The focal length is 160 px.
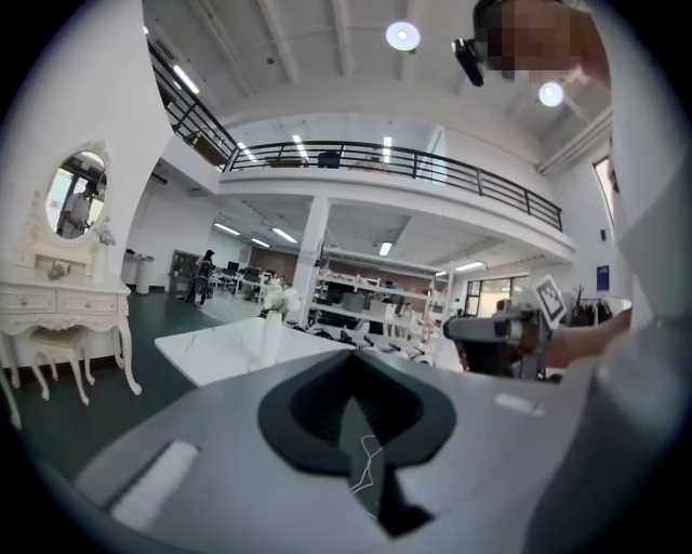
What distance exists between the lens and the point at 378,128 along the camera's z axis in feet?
14.28

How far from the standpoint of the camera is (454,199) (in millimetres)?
2108

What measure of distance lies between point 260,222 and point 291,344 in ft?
16.27

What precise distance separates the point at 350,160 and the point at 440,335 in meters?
3.50

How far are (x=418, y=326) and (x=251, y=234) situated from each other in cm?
649.4

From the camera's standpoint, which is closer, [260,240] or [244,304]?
[244,304]

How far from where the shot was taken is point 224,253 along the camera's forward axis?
5.98m

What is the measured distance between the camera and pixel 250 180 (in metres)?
2.57

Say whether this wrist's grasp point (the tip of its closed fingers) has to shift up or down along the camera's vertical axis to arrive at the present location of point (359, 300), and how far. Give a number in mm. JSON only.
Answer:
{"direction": "down", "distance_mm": 361}

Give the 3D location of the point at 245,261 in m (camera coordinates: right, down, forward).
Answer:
(-4.483, -0.451, 6.468)

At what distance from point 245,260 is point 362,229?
5439mm

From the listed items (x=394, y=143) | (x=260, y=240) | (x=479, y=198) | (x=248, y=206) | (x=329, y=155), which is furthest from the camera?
(x=260, y=240)

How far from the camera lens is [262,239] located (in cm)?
609.5

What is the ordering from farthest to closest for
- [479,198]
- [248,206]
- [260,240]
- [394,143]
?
1. [260,240]
2. [394,143]
3. [248,206]
4. [479,198]

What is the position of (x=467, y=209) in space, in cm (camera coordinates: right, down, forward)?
(185.7, -97.0, 212.3)

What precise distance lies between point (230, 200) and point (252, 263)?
3.45 metres

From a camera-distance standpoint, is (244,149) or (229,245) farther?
(229,245)

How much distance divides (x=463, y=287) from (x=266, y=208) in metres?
7.81

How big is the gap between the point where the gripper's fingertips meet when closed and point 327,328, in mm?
2629

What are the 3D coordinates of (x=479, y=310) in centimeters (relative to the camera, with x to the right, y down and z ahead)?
(530.5, 155.9, 547.9)

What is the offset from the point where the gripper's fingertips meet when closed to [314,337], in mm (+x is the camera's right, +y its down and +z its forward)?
(-226, 365, 877)

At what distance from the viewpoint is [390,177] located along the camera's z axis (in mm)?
2200

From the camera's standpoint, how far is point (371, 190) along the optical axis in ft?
7.51

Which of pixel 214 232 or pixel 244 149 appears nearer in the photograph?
pixel 244 149

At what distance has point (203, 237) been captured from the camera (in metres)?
3.64

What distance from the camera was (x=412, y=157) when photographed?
2.77 meters

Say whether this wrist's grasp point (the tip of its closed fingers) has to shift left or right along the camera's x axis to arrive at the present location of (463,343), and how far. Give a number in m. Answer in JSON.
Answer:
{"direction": "right", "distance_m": 0.158}
